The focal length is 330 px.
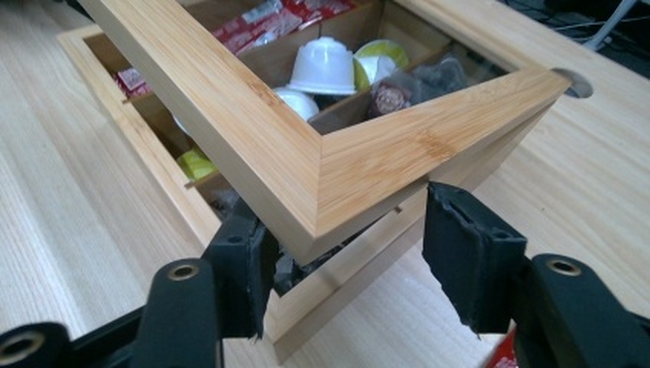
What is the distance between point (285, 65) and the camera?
0.780ft

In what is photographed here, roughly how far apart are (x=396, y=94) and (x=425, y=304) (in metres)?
0.130

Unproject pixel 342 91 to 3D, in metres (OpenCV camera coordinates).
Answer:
(0.012, -0.062, 0.221)

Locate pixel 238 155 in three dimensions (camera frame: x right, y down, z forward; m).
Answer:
(-0.021, -0.007, 0.081)

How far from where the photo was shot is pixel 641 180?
11.23 inches

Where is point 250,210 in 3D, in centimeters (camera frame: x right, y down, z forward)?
(-1.9, 0.7, 8.6)

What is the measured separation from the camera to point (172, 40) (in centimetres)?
10.9

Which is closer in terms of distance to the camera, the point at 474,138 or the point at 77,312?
the point at 474,138

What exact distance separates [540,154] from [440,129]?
224 mm

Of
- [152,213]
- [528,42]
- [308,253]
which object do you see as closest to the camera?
[308,253]

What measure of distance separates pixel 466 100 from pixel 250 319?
0.452 ft

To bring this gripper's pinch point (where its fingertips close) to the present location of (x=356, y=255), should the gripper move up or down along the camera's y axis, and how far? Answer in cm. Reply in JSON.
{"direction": "down", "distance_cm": 2.4}

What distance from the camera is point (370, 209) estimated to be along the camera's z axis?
0.273 ft

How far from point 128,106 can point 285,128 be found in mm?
129

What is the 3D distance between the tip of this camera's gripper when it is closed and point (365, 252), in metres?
0.040

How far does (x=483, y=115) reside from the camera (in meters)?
0.149

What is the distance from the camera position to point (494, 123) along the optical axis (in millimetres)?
148

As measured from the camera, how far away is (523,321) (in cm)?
6.7

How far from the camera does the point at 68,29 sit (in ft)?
1.062

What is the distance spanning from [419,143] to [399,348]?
0.454 ft

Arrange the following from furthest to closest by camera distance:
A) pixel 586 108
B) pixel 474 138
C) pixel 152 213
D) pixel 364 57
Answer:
pixel 586 108, pixel 364 57, pixel 152 213, pixel 474 138

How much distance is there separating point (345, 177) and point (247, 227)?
0.027 m

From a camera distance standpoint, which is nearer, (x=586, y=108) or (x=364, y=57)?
(x=364, y=57)

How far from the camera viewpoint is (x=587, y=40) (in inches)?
62.56

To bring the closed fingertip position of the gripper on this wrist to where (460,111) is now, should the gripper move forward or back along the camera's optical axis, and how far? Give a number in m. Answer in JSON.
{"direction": "forward", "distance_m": 0.032}

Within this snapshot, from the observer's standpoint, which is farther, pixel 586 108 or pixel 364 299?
pixel 586 108

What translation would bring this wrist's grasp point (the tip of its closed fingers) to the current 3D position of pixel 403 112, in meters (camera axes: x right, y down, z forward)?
(0.021, -0.033, 0.011)
